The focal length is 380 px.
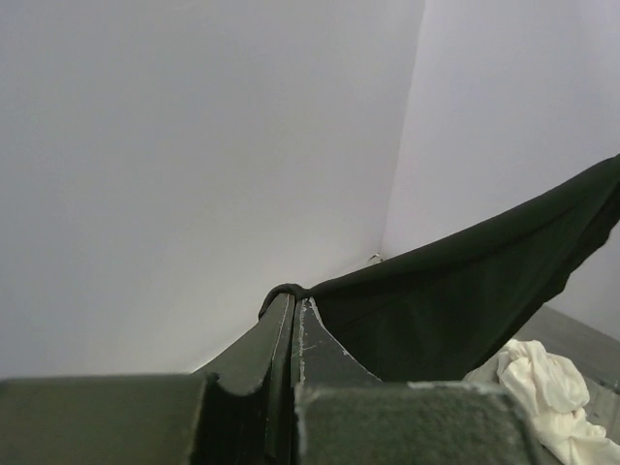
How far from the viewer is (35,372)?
0.574 metres

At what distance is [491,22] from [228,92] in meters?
0.616

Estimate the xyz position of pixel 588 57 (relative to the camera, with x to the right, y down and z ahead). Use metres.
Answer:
(0.531, -0.347, 0.728)

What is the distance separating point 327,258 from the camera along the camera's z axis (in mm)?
1044

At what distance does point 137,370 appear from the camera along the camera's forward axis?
71.3 cm

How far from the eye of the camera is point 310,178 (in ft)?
2.802

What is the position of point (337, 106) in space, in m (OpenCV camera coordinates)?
(0.046, -0.282, 0.820)

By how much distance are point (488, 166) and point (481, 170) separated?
20 millimetres

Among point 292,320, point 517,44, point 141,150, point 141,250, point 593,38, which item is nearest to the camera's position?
point 292,320

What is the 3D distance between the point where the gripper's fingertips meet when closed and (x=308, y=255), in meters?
0.824

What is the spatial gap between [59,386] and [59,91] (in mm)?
541

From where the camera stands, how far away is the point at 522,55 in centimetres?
80.3

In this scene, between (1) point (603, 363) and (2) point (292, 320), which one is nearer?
(2) point (292, 320)

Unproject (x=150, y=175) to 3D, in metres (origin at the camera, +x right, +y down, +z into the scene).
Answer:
(-0.256, -0.092, 0.580)

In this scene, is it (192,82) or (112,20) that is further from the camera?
(192,82)

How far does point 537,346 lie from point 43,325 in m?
0.910

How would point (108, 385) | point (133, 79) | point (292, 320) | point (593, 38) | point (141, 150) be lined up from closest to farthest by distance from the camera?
1. point (108, 385)
2. point (292, 320)
3. point (133, 79)
4. point (141, 150)
5. point (593, 38)

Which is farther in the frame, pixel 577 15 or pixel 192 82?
pixel 577 15

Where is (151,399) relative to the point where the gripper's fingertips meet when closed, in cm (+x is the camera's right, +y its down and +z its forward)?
(-0.6, -1.0, -11.6)

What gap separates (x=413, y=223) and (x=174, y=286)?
0.721m

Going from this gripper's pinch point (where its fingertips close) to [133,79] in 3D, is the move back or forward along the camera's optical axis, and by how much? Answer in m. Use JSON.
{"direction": "forward", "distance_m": 0.356}

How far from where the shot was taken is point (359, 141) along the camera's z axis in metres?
0.934

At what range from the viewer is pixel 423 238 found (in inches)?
44.43

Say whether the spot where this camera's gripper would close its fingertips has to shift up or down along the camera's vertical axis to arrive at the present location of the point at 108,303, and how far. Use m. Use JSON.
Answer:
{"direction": "down", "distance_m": 0.088}

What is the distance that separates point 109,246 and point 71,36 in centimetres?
29.0

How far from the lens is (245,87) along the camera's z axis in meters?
0.633

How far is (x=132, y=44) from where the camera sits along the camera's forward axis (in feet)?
1.588
